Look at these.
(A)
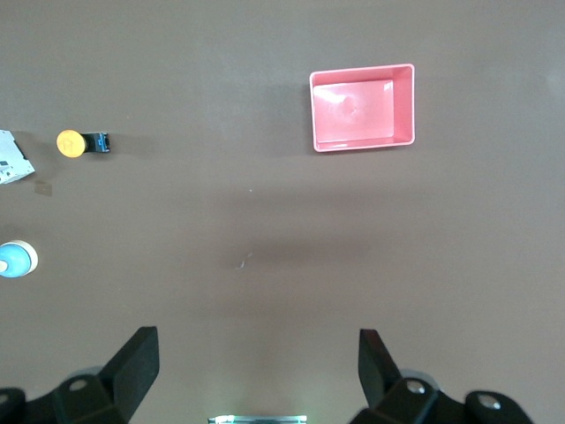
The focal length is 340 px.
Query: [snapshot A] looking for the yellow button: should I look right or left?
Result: Left.
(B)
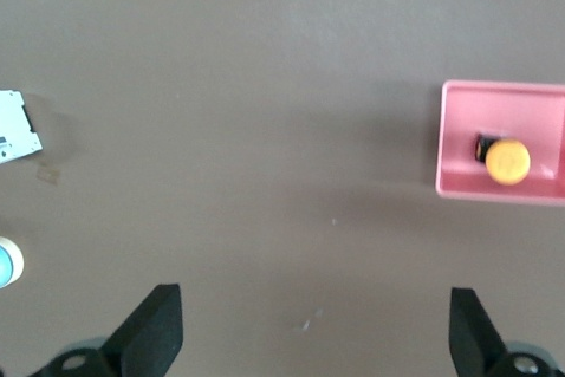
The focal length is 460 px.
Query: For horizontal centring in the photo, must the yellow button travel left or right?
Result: Left.
